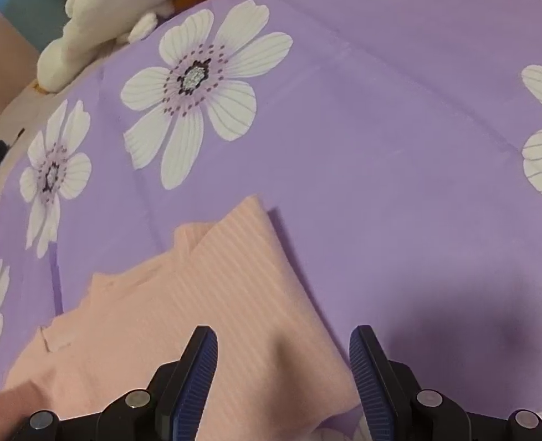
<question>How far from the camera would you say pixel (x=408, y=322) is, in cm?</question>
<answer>Estimated at 16.4 cm.</answer>
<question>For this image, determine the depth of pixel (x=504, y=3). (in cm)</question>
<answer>Roughly 24.5 cm from the viewpoint.</answer>
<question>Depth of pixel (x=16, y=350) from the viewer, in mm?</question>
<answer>Its depth is about 346 mm.</answer>
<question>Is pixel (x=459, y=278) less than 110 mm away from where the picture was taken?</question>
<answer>no</answer>
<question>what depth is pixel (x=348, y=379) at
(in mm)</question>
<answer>Close to 153 mm.</answer>
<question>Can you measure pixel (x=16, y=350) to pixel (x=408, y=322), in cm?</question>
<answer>Approximately 47.3 cm.</answer>
